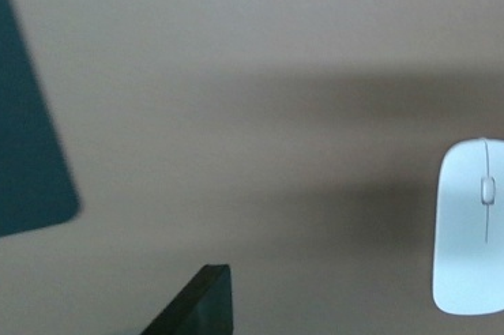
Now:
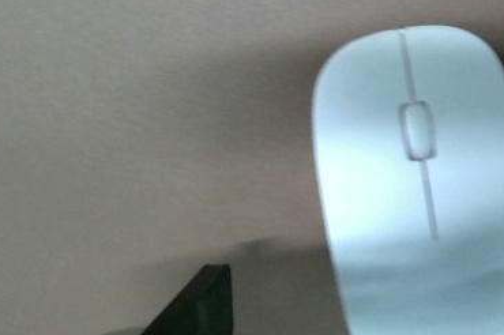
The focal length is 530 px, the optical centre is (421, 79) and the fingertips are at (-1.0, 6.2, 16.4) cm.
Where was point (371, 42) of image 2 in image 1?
[472, 145]
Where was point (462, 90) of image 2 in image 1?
out of view
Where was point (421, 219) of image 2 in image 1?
[481, 231]
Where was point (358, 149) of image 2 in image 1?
[459, 193]
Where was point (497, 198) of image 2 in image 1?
out of view
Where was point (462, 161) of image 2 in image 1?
out of view
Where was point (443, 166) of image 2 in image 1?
[496, 209]
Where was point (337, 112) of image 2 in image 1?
[451, 174]
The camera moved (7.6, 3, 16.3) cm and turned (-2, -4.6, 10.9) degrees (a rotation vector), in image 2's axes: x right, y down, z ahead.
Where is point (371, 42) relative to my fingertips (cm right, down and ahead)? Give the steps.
In image 1: (472, 145)
Lens distortion: small
Corrected for the turn = (472, 145) rotated by (2, 4.6, -10.9) degrees = (525, 112)
Parallax in x = 525 − 371 = 154 px
Pixels from centre = 525 − 421 = 104 px
Depth = (focal length × move right − pixels from centre × move ahead) ÷ parallax = (530 × 7.6 − 104 × 16.3) ÷ 154 = (4028 − 1695.2) ÷ 154 = 2332.8 ÷ 154 = 15.1 cm
Right of the camera = (x − centre x) × depth ÷ focal length = (371 − 421) × 15.1 ÷ 530 = -1.4 cm
Down from the camera = (y − centre y) × depth ÷ focal length = (42 − 79) × 15.1 ÷ 530 = -1.1 cm
From the fingertips = (right, down, depth) − fingertips = (-1.4, -1.1, 15.1) − (-1.0, 6.2, 16.4) = (-0.4, -7.3, -1.3) cm
Would closing now pinch that exact spot? no
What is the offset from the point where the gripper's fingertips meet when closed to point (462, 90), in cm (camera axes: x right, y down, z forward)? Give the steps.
In image 1: out of view, so can't triangulate
Estimated depth ≈ 15.0 cm
Right of the camera = (x − centre x) × depth ÷ focal length = (462 − 421) × 15.0 ÷ 530 = 1.2 cm
Down from the camera = (y − centre y) × depth ÷ focal length = (90 − 79) × 15.0 ÷ 530 = 0.3 cm
From the fingertips = (right, down, depth) − fingertips = (1.2, 0.3, 15.0) − (-1.0, 6.2, 16.4) = (2.2, -5.9, -1.4) cm
Would closing now pinch that exact spot? no
